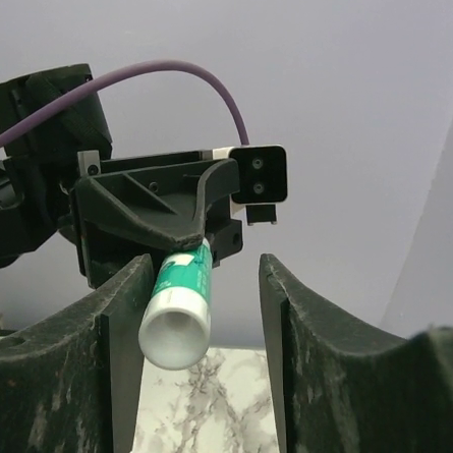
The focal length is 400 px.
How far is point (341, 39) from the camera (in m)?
0.617
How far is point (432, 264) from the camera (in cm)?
71.9
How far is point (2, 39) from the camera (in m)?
0.558
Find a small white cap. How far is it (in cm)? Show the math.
Location: (175, 326)
Opposite edges: (174, 287), (174, 370)
Size in pixels = 370 - 287 = 83 px
True size ≈ 2.2 cm
Depth = focal length × true size / size in pixels = 400 × 2.2 / 83 = 10.6 cm
